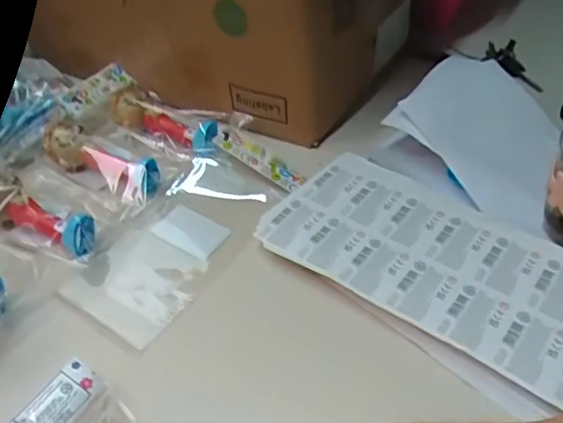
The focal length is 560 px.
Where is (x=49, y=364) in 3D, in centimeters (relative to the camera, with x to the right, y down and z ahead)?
(-16.6, 10.9, 40.2)

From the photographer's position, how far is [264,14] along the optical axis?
0.504 metres

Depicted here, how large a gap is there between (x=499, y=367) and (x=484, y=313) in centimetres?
4.2

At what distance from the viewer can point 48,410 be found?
34.4 centimetres

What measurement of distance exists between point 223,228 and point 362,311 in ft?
0.484

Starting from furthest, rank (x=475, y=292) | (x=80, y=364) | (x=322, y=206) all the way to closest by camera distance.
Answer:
(x=322, y=206), (x=475, y=292), (x=80, y=364)

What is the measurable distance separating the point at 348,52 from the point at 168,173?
0.233 meters

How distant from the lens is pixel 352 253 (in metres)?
0.441

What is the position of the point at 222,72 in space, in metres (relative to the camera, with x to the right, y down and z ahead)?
(-0.060, -0.141, 0.567)

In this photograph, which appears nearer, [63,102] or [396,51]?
[63,102]

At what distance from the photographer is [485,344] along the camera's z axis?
37.3 centimetres

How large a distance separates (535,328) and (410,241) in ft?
0.365

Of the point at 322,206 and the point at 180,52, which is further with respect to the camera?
the point at 180,52

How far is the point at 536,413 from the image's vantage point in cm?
35.2

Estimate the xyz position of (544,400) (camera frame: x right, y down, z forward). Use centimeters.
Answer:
(16.3, 11.7, 34.8)

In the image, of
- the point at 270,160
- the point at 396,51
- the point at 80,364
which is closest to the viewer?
the point at 80,364

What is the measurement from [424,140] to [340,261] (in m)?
0.155

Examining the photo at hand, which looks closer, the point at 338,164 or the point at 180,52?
the point at 338,164

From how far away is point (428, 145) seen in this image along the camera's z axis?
51.4 cm

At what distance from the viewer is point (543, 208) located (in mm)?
487

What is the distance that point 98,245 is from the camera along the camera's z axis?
0.478 m

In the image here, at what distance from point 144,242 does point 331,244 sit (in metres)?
0.165

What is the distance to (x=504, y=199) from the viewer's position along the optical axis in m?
0.492
